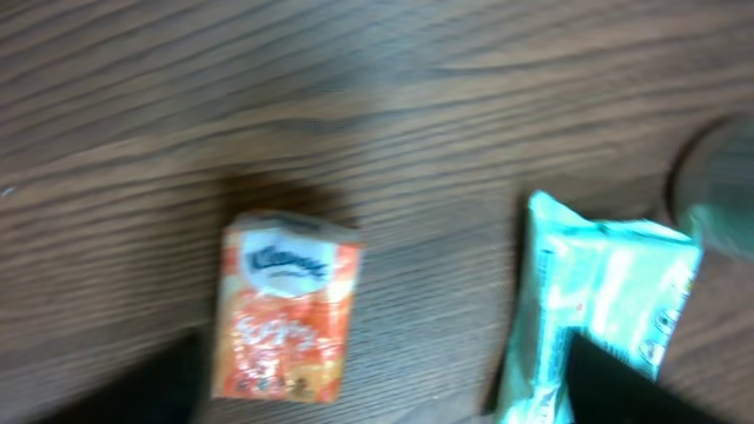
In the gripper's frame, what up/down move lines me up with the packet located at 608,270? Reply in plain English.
The up/down move of the end effector in its own frame that lines it up with the packet located at 608,270 is 2.2 cm down.
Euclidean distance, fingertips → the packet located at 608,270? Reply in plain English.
Straight-line range from the fingertips to the packet located at 608,270: 12.2 cm.
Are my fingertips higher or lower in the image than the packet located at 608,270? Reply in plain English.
The fingertips are lower in the image.
